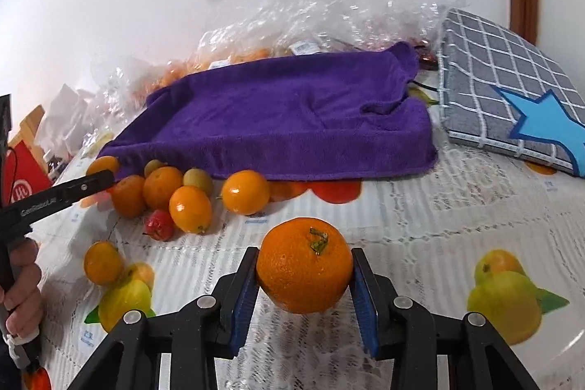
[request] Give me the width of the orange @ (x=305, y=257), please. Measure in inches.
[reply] approx. 1.5 in
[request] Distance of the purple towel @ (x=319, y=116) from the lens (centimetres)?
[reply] approx. 24.7 cm
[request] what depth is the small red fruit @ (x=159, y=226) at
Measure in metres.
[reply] approx. 0.163 m
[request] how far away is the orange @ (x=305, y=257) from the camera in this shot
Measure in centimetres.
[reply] approx. 9.4 cm
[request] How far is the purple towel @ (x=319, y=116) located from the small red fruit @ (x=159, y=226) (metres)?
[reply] approx. 0.178 m
